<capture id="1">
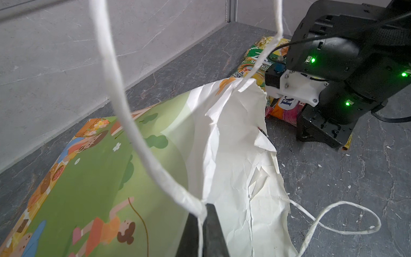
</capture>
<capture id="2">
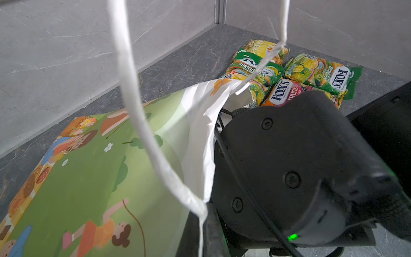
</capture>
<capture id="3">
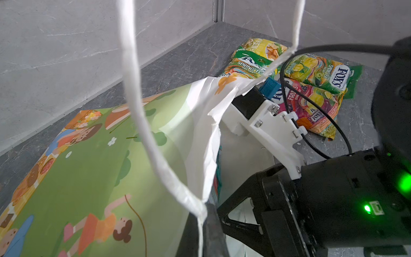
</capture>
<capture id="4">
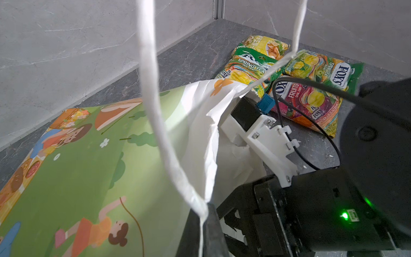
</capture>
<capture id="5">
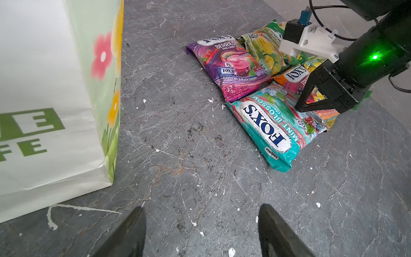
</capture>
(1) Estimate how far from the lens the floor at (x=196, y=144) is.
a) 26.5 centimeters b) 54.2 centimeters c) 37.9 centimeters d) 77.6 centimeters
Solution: a) 26.5 centimeters
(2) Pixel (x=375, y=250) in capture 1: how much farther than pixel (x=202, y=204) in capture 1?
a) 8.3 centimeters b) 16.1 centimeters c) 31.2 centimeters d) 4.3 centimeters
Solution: b) 16.1 centimeters
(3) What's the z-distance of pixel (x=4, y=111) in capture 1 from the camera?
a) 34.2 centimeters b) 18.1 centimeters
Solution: a) 34.2 centimeters
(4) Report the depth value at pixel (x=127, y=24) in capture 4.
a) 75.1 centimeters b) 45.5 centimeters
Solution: b) 45.5 centimeters
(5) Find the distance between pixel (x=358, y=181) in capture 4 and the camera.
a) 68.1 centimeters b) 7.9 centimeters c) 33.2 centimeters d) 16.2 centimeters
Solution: b) 7.9 centimeters
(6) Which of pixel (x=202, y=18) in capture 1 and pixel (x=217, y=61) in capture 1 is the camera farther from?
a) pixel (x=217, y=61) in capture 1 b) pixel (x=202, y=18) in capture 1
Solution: b) pixel (x=202, y=18) in capture 1
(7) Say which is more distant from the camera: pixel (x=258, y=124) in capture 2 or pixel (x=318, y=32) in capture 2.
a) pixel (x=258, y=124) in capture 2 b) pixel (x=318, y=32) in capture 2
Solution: b) pixel (x=318, y=32) in capture 2
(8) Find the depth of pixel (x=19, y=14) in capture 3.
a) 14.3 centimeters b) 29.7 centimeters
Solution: b) 29.7 centimeters
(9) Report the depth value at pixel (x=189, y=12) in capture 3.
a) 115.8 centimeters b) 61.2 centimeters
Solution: b) 61.2 centimeters
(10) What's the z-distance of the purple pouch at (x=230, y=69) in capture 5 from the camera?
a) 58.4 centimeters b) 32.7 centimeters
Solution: b) 32.7 centimeters
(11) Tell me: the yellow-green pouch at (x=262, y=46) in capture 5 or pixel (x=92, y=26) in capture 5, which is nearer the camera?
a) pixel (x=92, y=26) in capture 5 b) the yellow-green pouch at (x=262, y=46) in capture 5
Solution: a) pixel (x=92, y=26) in capture 5
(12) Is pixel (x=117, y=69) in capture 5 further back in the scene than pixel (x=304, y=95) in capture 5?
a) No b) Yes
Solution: a) No
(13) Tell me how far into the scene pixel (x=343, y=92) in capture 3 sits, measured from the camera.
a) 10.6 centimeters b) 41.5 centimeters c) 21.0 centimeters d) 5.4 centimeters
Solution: b) 41.5 centimeters
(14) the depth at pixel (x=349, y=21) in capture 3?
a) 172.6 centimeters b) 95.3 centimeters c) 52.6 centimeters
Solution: c) 52.6 centimeters
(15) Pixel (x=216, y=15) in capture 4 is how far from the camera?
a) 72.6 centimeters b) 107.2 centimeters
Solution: a) 72.6 centimeters
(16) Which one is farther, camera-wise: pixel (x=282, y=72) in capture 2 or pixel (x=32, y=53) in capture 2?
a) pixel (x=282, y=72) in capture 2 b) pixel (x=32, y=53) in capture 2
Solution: a) pixel (x=282, y=72) in capture 2
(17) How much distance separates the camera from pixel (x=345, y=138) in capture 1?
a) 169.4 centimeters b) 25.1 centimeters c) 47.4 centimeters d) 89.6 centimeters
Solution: b) 25.1 centimeters
